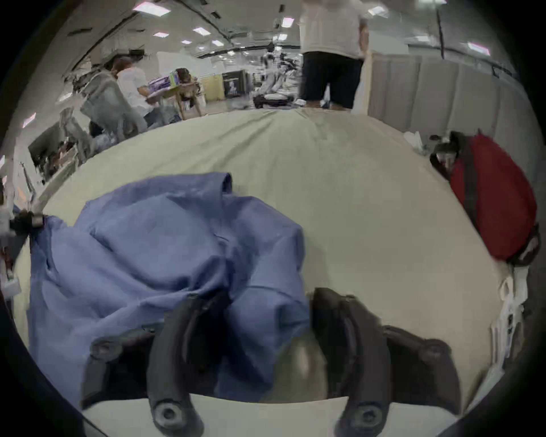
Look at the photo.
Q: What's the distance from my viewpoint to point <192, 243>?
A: Around 4.7 in.
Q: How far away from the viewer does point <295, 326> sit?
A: 3.2 in.
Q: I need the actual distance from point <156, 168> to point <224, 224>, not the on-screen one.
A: Estimated: 10.4 in.
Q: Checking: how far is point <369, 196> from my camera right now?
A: About 7.0 in from the camera.
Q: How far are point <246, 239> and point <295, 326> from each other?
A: About 2.9 in, straight-line.
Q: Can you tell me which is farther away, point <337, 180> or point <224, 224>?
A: Farther: point <337, 180>
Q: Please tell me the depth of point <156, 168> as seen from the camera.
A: Its depth is about 10.6 in.
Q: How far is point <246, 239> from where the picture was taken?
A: Maybe 5.0 in.
